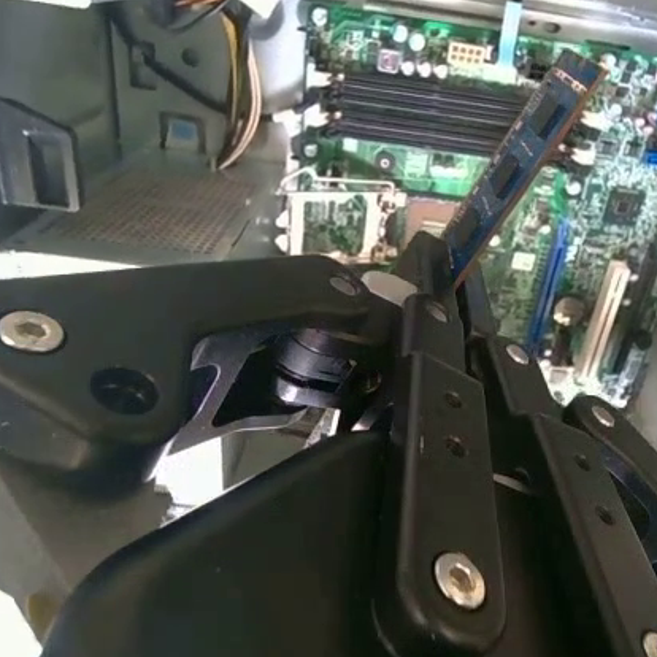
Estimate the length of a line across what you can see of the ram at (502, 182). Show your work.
Actual span: about 5.3 cm
Edges: (450, 260), (587, 59)
Span in the image = sqrt((587 - 450)^2 + (260 - 59)^2) = 243 px
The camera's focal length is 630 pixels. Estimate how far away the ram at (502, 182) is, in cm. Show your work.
Distance = focal length * actual span / span in the image = 630 * 5.3 / 243 = 13.7 cm
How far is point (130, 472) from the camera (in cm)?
6.7
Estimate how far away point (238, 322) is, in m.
0.089
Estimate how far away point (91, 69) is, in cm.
32.9
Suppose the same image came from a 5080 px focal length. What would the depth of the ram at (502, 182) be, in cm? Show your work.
Distance = focal length * actual span / span in the image = 5080 * 5.3 / 243 = 110.8 cm
